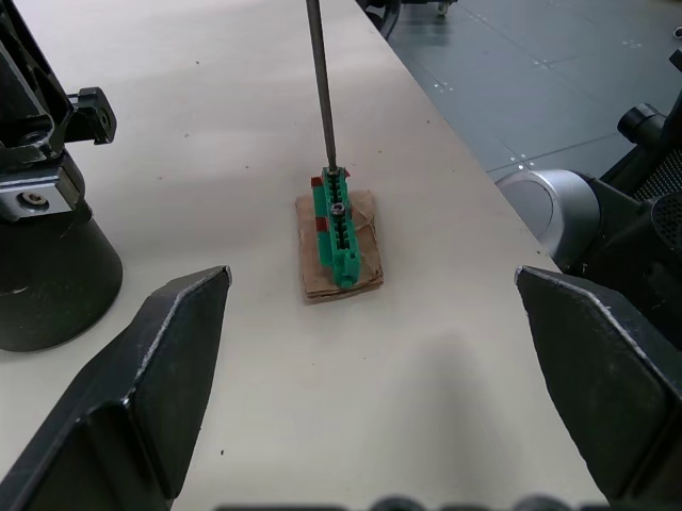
In this image, the surface at (356, 174) is behind the surface at (488, 262) by roughly 0.032 metres.
For the surface at (635, 386) versus the surface at (410, 126), closer to the camera is the surface at (635, 386).
The depth of the surface at (654, 228) is 0.250 metres.
Between the surface at (345, 262) and the surface at (428, 166), the one that comes first in depth is the surface at (345, 262).
